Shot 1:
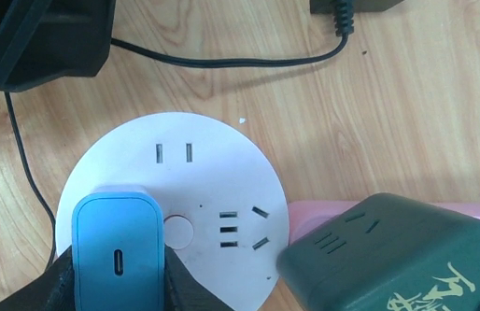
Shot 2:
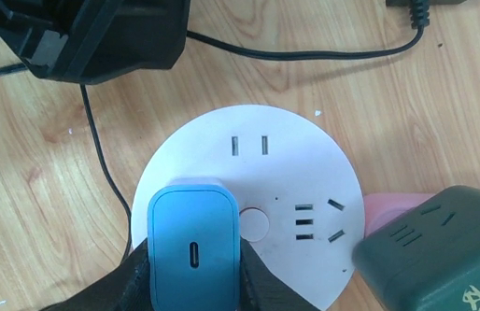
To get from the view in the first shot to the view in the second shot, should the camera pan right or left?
left
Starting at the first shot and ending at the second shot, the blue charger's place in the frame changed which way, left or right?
right
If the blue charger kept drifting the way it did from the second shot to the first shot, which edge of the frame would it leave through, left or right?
left
